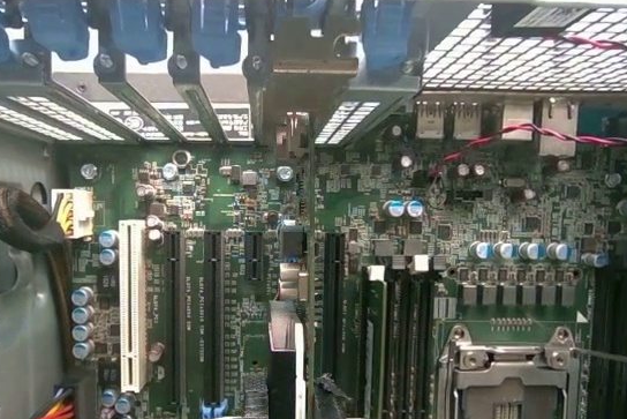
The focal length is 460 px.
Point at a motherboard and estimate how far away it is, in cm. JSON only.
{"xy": [436, 266], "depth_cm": 21.7}
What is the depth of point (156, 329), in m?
0.237
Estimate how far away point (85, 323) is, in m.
0.233
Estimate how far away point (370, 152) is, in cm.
23.2
